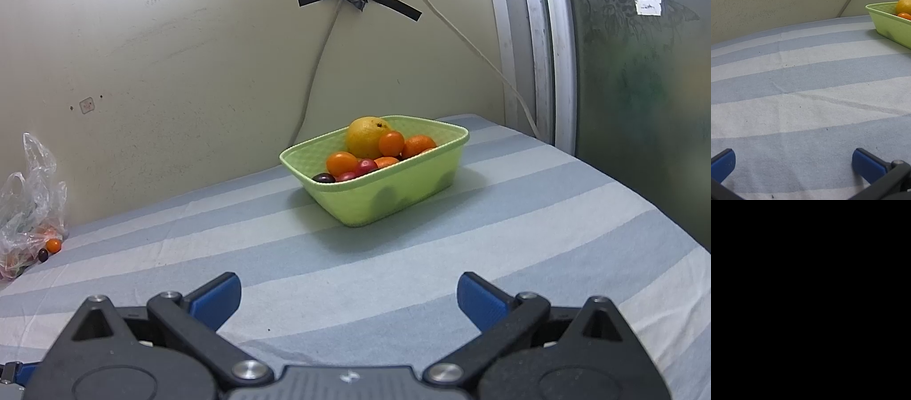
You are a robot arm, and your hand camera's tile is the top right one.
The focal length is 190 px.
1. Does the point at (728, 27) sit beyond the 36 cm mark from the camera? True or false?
true
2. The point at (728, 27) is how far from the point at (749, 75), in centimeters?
27.5 cm
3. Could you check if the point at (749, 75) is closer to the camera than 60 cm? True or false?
true
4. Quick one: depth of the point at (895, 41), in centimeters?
30.9 cm
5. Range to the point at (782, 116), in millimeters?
203 mm
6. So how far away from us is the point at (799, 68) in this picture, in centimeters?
27.5 cm
